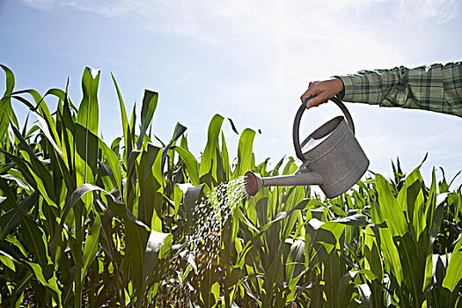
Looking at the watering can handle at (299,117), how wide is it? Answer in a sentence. The watering can handle at (299,117) is approximately 0.25 m in width.
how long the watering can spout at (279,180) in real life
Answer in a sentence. In the real world, the longest dimension of the watering can spout at (279,180) is about 0.32 m.
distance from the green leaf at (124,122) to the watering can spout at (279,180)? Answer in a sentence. Measured point to point, the green leaf at (124,122) and the watering can spout at (279,180) are 0.74 m apart.
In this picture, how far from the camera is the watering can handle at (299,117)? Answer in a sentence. Seen from the camera, the watering can handle at (299,117) lies at a depth of 2.54 m.
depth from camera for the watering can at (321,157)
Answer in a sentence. The depth at the watering can at (321,157) is 2.54 m.
